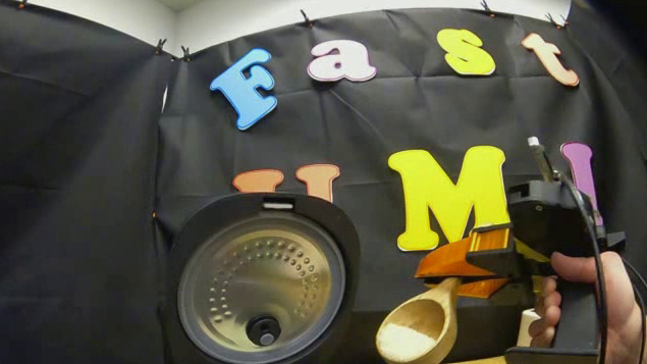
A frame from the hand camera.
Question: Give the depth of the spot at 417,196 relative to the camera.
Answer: Approximately 814 mm

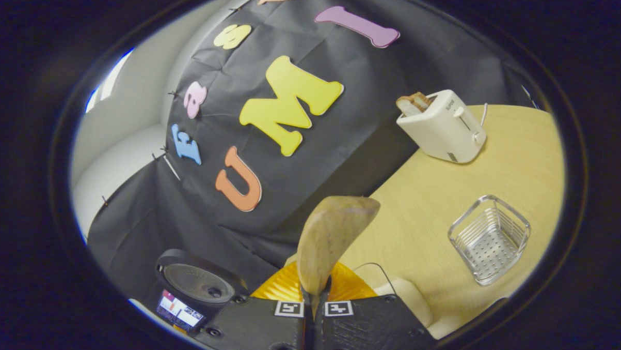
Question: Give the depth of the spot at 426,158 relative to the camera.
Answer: Approximately 460 mm

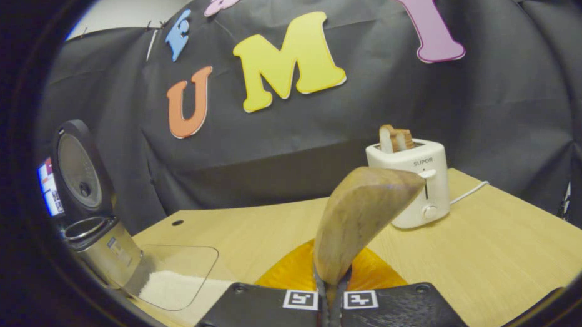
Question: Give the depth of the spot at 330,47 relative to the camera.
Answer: Approximately 497 mm

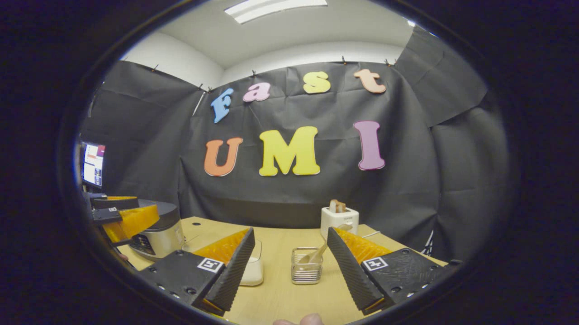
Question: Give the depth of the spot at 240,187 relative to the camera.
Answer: Approximately 893 mm

